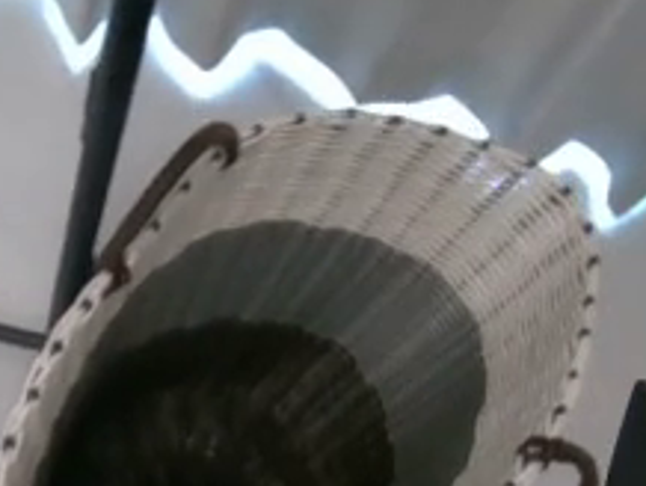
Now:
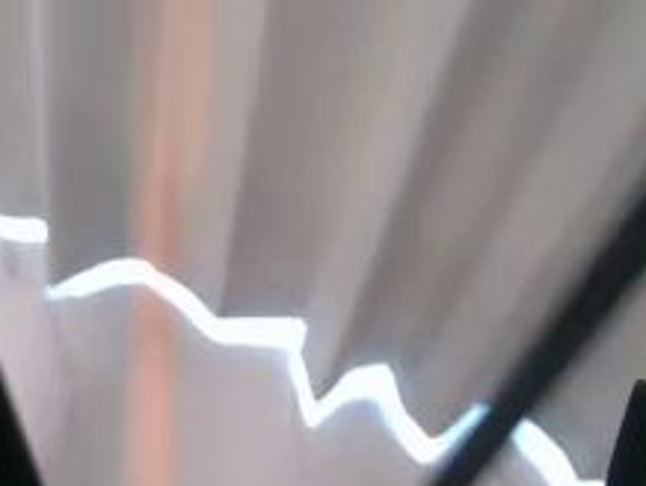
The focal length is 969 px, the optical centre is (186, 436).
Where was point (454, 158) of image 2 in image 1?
out of view
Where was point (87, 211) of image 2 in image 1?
out of view
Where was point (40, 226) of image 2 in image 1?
out of view
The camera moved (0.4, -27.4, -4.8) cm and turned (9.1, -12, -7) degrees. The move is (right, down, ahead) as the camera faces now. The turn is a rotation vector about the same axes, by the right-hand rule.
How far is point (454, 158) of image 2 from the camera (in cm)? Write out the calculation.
In image 1: out of view, so can't triangulate
Depth by eye: about 109.4 cm
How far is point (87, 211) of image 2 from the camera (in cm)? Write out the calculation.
In image 1: out of view, so can't triangulate
Depth by eye: about 141.3 cm
